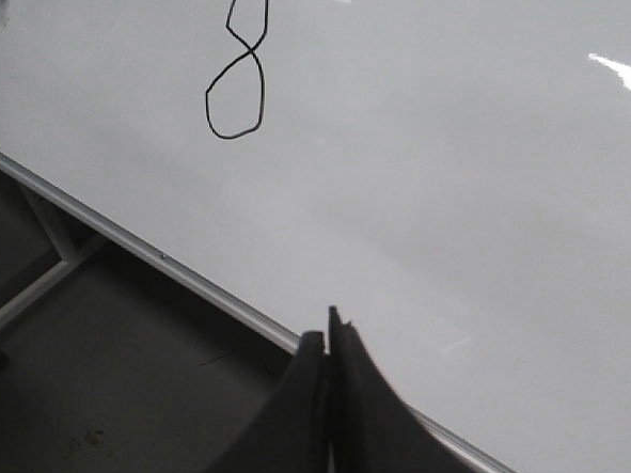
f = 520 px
Measured in 3D, the distance from the surface at (154, 381) to the surface at (191, 339) is 12cm.
From where the picture was taken, the surface at (246, 167) is about 43cm away.
Of the surface at (96, 160) and the surface at (507, 183), the one farther from the camera is the surface at (96, 160).
From the lens, the surface at (195, 441) is about 106cm away.
The direct distance between the surface at (96, 160) and the surface at (507, 183) works out to 39cm.
Out of the surface at (371, 472) and the surface at (154, 381), closest to the camera is the surface at (371, 472).
Looking through the camera, the surface at (191, 339) is about 119cm away.
The surface at (195, 441) and the surface at (371, 472) sit about 109cm from each other.
